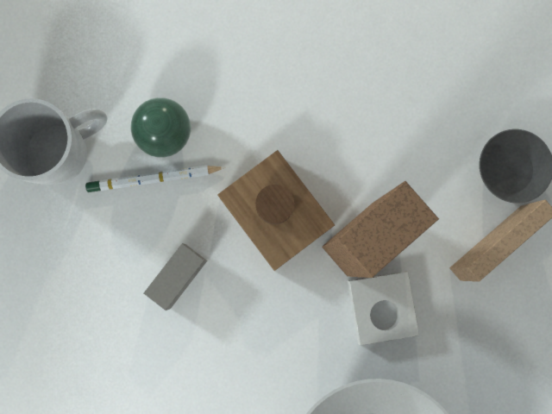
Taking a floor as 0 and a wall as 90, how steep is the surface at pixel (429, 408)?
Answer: roughly 61 deg
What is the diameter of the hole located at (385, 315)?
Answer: roughly 3 cm
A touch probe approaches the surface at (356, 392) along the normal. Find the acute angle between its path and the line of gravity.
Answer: roughly 59 deg
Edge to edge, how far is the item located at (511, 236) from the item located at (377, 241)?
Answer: roughly 6 cm
